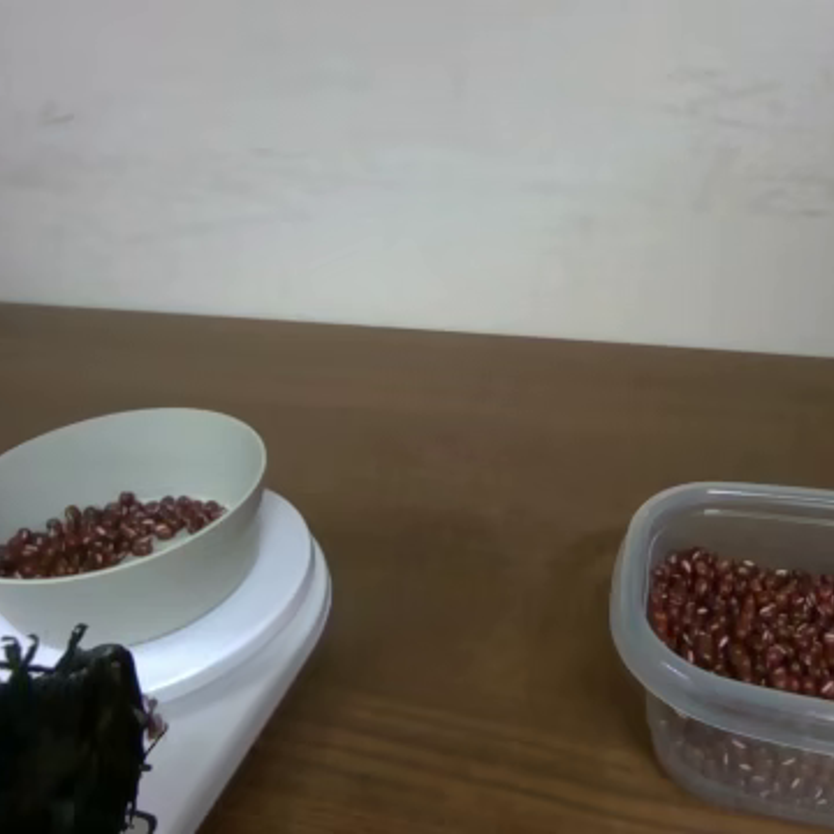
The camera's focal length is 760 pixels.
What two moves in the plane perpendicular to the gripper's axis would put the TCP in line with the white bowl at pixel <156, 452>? It's 167 mm left and 89 mm down in the gripper's frame.
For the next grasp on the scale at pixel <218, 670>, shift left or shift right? The answer is left.
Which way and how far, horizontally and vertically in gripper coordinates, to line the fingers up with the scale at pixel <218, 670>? To line the gripper up with the scale at pixel <218, 670> in its own frame, it should move 110 mm left and 131 mm down.
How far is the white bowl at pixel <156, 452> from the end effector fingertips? I'd put it at 303 mm.
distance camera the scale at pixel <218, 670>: Roughly 279 mm from the viewpoint.
